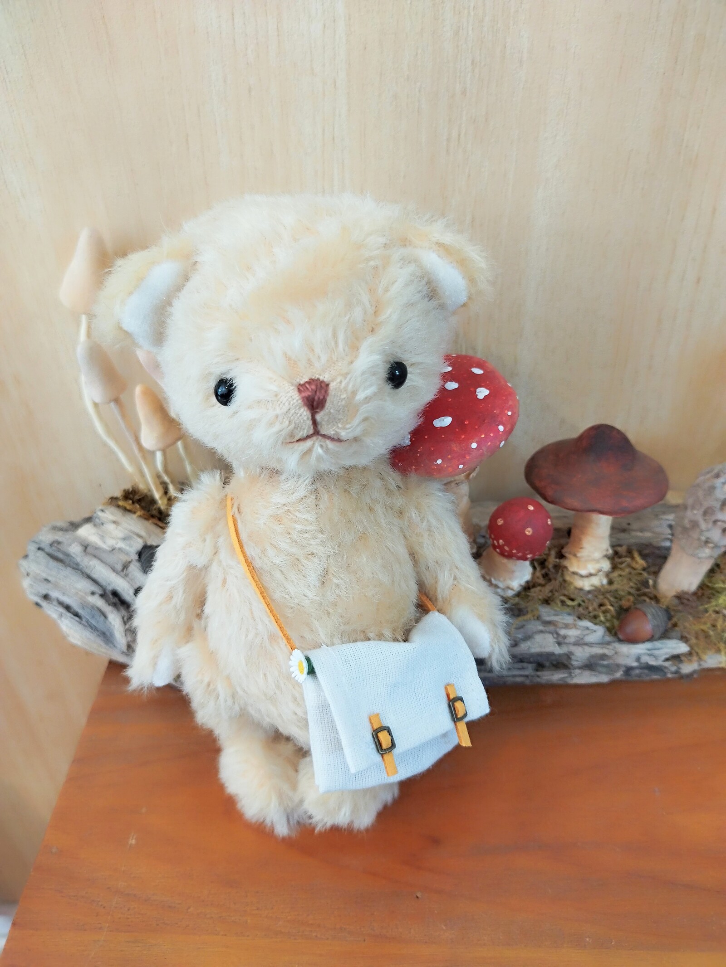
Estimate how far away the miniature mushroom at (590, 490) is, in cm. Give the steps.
Edges: (550, 442), (605, 583)
Real span ≈ 6.6 cm
Span in the image = √((605 − 550)² + (583 − 442)²) = 151 px
Focal length ≈ 750 px
Distance = focal length × real span ÷ span in the image = 750 × 6.6 ÷ 151 = 32.8 cm
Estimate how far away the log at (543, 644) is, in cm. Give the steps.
Edges: (60, 631), (679, 636)
Real span ≈ 28.8 cm
Span in the image = √((679 − 60)² + (636 − 631)²) = 619 px
Distance = focal length × real span ÷ span in the image = 750 × 28.8 ÷ 619 = 34.9 cm
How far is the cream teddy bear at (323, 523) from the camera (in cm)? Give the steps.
Edges: (283, 193), (320, 825)
Real span ≈ 21.2 cm
Span in the image = √((320 − 283)² + (825 − 193)²) = 633 px
Distance = focal length × real span ÷ span in the image = 750 × 21.2 ÷ 633 = 25.1 cm
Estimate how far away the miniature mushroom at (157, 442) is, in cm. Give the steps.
Edges: (139, 385), (175, 495)
Real span ≈ 5.2 cm
Span in the image = √((175 − 139)² + (495 − 385)²) = 116 px
Distance = focal length × real span ÷ span in the image = 750 × 5.2 ÷ 116 = 33.6 cm
